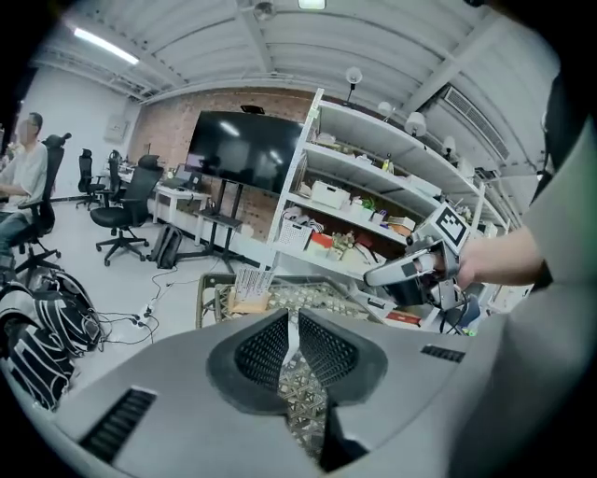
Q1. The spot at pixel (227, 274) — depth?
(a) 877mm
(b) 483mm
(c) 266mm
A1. b

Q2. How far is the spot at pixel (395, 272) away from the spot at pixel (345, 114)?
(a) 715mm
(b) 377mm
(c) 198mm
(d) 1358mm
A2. d

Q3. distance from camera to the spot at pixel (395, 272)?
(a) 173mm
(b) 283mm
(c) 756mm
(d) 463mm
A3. a

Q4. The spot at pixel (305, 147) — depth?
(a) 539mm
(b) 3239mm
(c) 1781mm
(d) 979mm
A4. d

